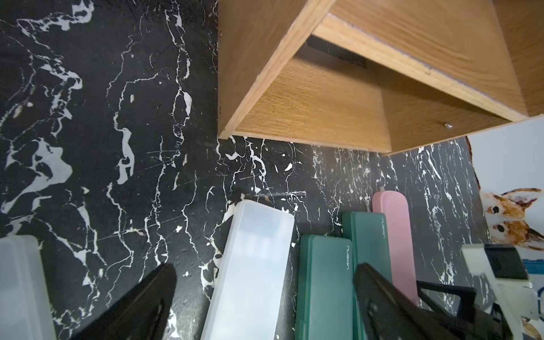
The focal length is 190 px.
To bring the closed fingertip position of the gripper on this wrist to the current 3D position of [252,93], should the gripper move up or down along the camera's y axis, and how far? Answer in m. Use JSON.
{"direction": "up", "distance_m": 0.101}

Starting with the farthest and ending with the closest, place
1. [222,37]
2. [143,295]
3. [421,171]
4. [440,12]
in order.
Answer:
[421,171] → [222,37] → [440,12] → [143,295]

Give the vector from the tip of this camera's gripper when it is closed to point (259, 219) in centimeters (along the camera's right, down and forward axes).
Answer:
(-0.7, 0.4, 11.2)

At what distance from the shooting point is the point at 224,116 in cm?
20.4

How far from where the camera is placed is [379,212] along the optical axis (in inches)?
12.56

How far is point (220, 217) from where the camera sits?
8.53 inches

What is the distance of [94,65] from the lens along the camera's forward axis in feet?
0.626

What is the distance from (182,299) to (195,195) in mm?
95

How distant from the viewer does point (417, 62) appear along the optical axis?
0.116 meters

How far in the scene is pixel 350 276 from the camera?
0.247 metres

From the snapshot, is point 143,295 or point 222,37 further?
point 222,37

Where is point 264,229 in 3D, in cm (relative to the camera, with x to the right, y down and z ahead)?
(-0.1, 6.5, 20.8)

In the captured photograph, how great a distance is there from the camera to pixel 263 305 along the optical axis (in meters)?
0.199

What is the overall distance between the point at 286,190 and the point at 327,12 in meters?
0.200

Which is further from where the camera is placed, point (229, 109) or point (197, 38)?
point (197, 38)

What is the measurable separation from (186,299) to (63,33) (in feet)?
0.892

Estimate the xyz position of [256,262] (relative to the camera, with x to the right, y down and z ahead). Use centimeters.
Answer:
(-1.0, 9.5, 19.9)

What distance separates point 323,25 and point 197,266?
217mm

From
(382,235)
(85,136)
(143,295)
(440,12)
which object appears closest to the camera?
(143,295)

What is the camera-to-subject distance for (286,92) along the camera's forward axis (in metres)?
0.265

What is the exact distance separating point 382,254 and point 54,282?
368 millimetres

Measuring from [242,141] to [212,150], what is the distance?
4.0 cm

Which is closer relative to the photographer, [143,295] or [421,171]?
[143,295]

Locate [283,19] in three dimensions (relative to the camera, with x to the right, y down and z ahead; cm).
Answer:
(0.9, -7.0, 9.8)

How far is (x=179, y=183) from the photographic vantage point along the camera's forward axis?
0.205 metres

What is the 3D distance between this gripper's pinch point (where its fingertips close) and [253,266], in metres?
0.113

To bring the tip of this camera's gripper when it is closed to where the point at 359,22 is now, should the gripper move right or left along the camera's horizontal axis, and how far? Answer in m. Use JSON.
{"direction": "right", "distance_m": 0.046}
